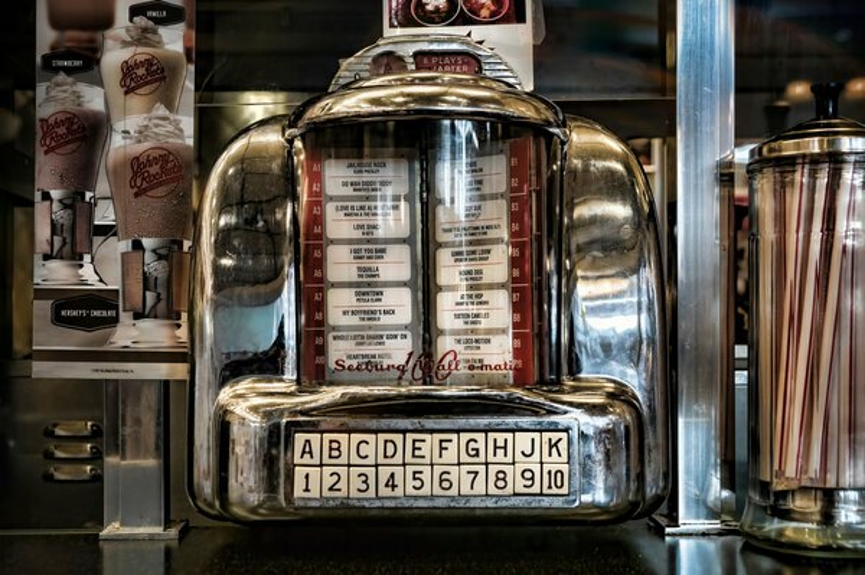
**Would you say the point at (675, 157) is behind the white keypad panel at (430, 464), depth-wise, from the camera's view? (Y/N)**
Y.

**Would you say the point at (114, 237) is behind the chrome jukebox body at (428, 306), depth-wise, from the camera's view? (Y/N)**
Y.

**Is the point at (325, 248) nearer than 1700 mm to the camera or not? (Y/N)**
Y.

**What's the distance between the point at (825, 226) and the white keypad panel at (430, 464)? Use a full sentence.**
The straight-line distance between the point at (825, 226) and the white keypad panel at (430, 464) is 31.2 cm.

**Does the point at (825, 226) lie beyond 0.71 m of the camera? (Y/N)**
Y.

